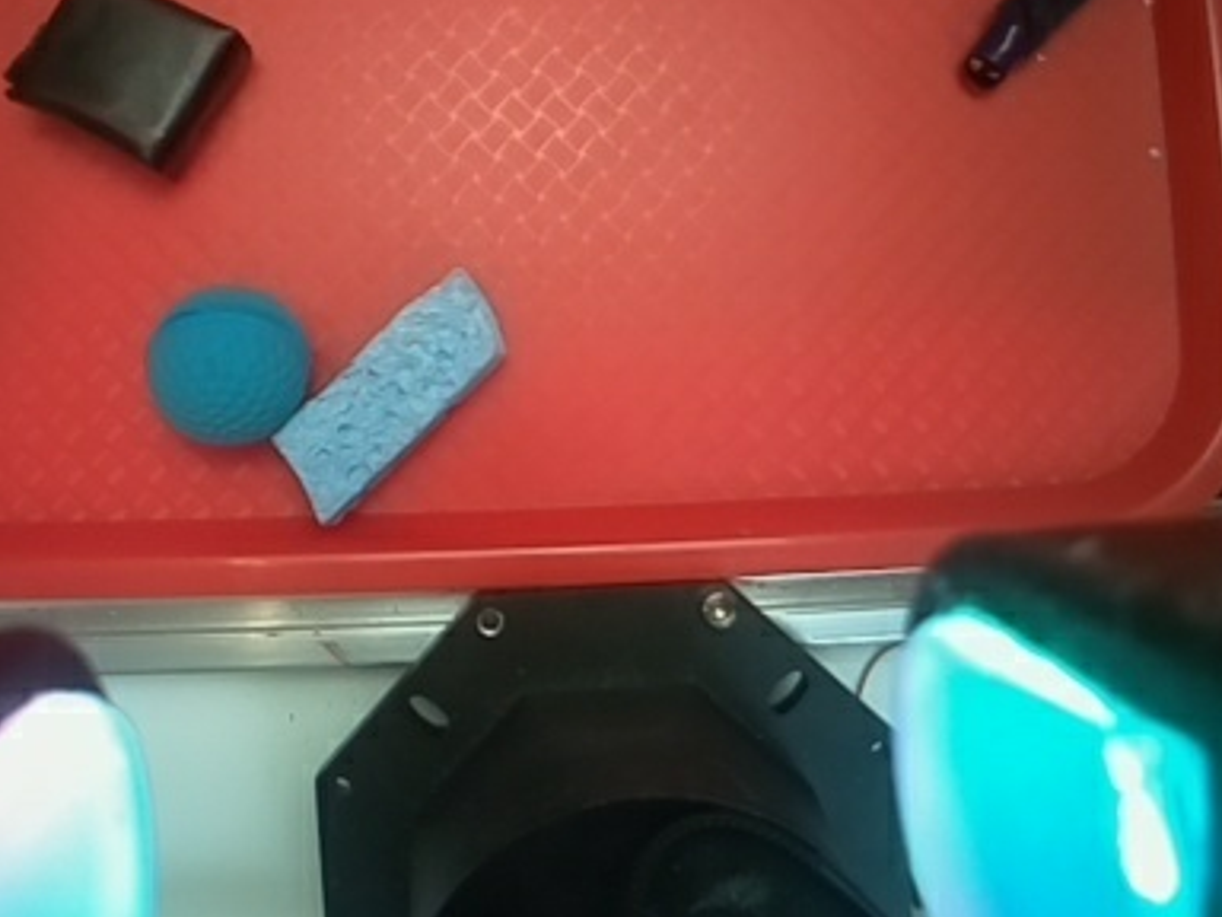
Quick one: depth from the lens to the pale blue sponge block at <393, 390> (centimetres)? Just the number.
26.1
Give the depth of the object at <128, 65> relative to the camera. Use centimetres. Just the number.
25.8
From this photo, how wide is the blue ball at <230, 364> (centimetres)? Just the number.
4.1
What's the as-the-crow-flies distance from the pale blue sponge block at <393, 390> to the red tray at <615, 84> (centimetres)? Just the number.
10.3
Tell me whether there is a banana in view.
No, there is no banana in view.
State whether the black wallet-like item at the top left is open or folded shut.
The black wallet-like item is folded shut.
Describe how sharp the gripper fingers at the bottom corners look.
The gripper fingers at the bottom corners look blurry and out of focus.
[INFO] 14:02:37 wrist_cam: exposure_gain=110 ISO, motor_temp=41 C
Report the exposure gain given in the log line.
The exposure gain is 110 ISO.
